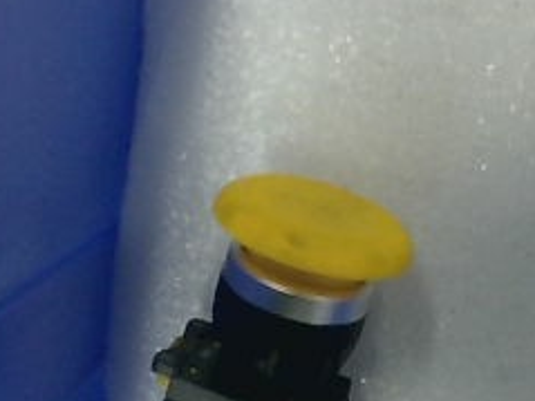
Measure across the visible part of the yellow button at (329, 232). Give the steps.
Real span ≈ 4.0 cm
Opposite edges: (219, 195), (410, 259)
Span in the image = √((410 − 219)² + (259 − 195)²) = 201 px
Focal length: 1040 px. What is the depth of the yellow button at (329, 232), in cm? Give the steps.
Depth = focal length × real span ÷ span in the image = 1040 × 4.0 ÷ 201 = 20.7 cm
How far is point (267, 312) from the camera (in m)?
0.19
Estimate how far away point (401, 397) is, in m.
0.22
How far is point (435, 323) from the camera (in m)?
0.22
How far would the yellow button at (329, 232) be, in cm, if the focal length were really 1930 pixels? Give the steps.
Depth = focal length × real span ÷ span in the image = 1930 × 4.0 ÷ 201 = 38.4 cm
